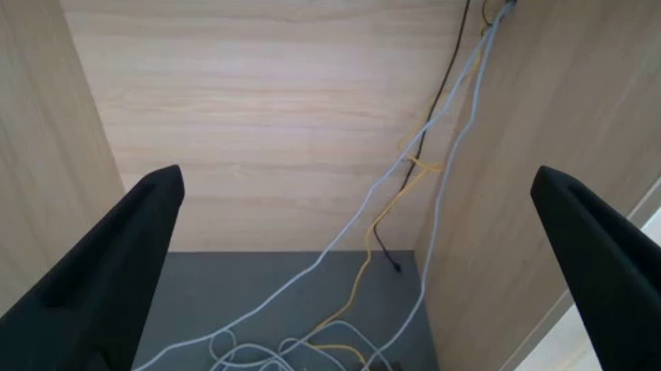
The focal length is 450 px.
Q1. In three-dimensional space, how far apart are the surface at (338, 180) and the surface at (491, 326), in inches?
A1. about 17.2 in

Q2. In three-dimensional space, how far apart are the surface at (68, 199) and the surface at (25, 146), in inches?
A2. about 5.4 in

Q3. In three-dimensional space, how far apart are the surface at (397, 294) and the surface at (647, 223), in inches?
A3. about 28.0 in

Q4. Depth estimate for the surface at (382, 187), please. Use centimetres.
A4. about 106.5 cm

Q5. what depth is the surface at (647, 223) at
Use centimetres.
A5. about 48.3 cm

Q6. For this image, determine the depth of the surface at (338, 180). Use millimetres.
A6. about 1046 mm

